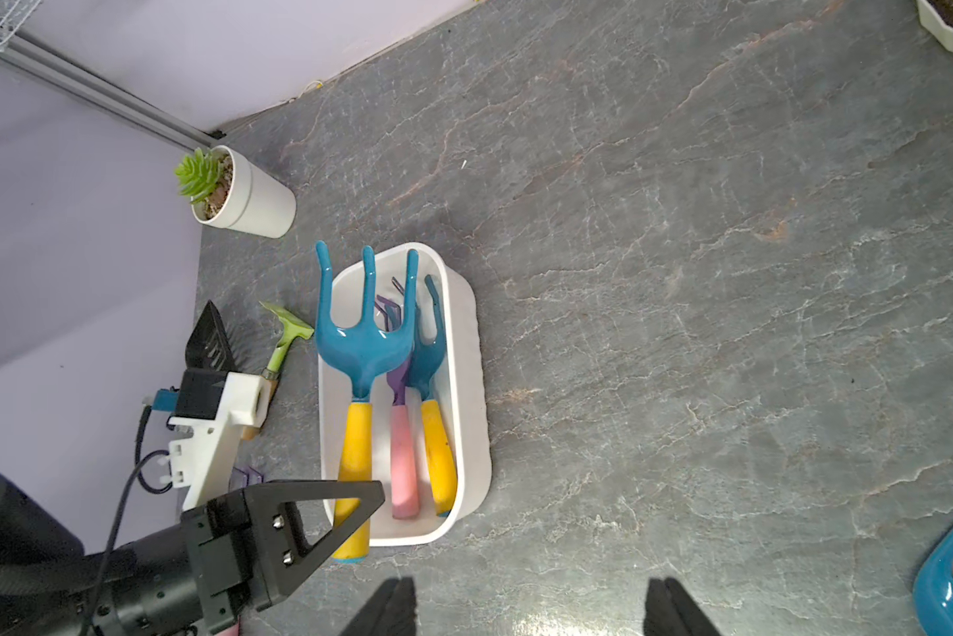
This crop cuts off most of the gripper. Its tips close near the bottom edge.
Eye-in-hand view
Input: Identify whether the rake located at (361, 341) is left or right of the gripper in the image.
Output: left
Input: Determine whether the storage box located at (470, 381) is positioned to the right of the gripper in the frame.
Output: No.
